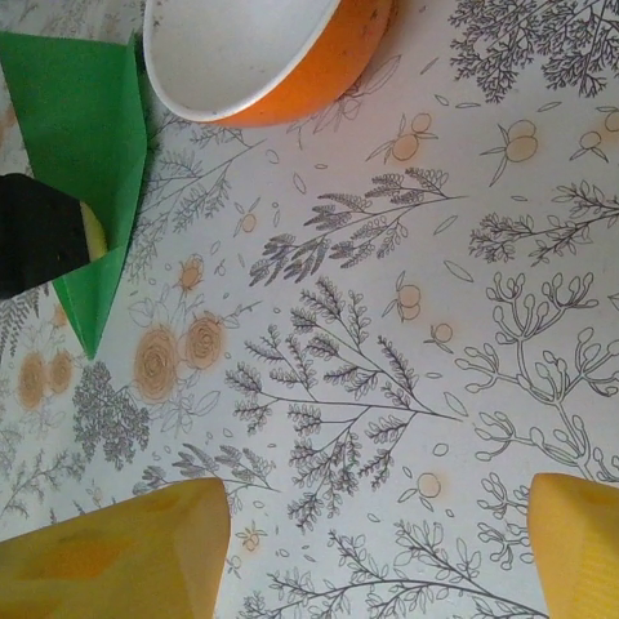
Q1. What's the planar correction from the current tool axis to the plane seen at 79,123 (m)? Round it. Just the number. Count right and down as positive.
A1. [-0.18, -0.05]

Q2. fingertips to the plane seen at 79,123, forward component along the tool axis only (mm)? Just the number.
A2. 256

